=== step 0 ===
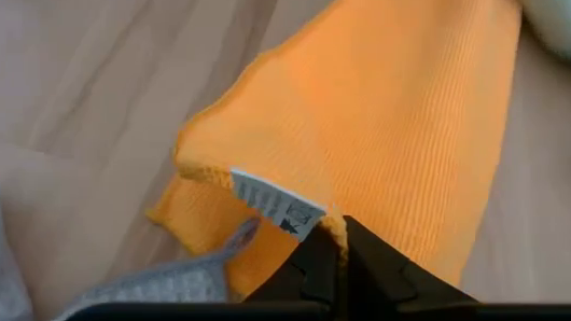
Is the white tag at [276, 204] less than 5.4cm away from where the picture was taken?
No.
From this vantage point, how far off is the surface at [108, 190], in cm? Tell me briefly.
It's roughly 16.2cm from the lens.
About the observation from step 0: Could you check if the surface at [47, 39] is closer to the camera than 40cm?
Yes.
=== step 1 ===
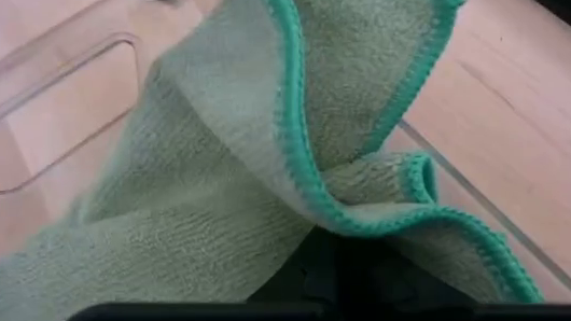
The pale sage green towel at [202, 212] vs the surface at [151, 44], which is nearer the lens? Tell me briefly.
The pale sage green towel at [202, 212], I think.
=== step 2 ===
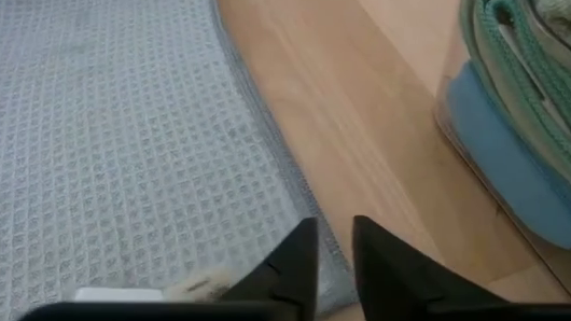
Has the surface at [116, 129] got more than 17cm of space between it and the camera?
Yes.
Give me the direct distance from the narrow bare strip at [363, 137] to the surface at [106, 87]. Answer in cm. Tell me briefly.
Approximately 16.9cm.
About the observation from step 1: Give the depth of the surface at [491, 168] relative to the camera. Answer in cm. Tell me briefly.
About 17.1cm from the camera.
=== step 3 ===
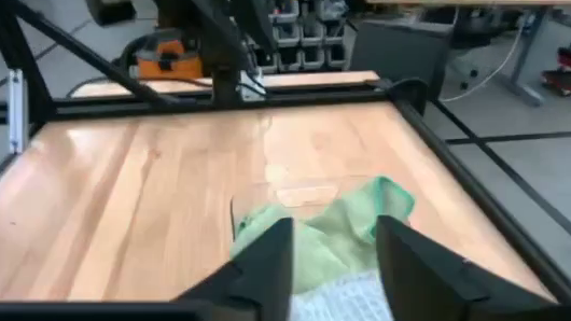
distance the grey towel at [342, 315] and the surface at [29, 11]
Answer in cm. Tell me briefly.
Close to 68.2cm.
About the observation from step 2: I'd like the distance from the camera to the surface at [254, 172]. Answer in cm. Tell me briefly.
Somewhere near 18.4cm.
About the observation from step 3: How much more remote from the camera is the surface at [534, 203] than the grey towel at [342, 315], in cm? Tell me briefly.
Something like 142.6cm.
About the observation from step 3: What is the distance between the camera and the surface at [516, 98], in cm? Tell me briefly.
Somewhere near 262.1cm.
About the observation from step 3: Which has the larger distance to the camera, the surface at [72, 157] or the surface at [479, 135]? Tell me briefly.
The surface at [479, 135], it's more distant.
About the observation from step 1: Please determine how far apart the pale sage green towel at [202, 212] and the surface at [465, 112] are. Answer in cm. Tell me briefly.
About 14.8cm apart.
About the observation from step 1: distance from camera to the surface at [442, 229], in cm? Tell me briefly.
About 8.7cm.
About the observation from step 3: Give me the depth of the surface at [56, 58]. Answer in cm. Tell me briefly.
Estimated at 320.4cm.
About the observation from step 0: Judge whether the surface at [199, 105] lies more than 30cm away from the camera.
No.
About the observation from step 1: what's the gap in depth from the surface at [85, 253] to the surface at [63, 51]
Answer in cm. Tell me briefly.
Something like 10.8cm.
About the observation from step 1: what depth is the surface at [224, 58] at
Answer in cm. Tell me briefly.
The depth is 11.5cm.
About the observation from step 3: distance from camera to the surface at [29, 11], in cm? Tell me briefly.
59.6cm or so.
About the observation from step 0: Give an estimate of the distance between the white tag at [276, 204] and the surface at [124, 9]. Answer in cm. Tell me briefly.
17.4cm or so.
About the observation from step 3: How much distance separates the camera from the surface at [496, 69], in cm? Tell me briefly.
That's 293.1cm.
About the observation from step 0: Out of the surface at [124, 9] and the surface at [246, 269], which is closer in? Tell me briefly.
Pretty sure it's the surface at [246, 269].
